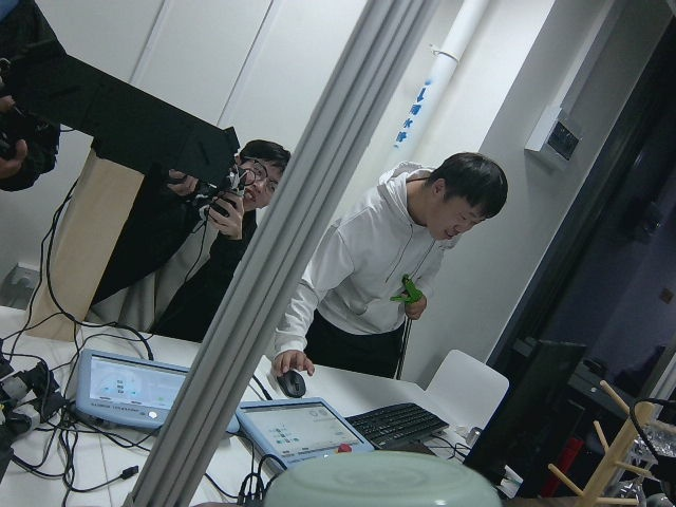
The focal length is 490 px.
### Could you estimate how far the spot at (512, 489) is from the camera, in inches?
~48.6 inches.

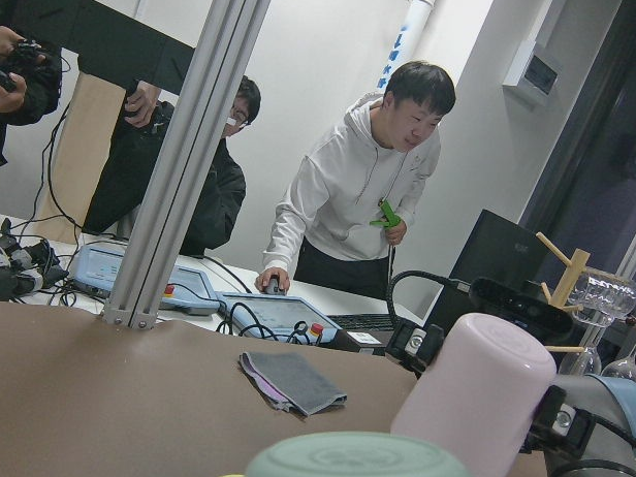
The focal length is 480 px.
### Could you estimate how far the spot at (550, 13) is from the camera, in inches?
~99.3 inches.

